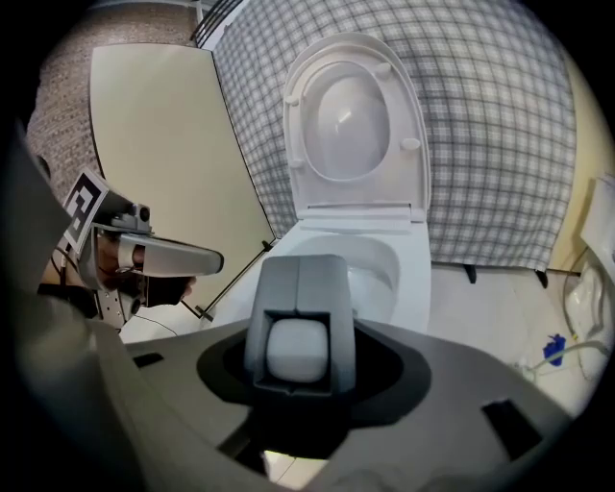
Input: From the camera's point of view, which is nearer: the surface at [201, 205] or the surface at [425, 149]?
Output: The surface at [425, 149].
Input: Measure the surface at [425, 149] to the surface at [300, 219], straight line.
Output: 15.6 inches.
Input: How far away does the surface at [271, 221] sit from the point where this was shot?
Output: 48.4 inches.
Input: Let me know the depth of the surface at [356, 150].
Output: 13.7 inches.
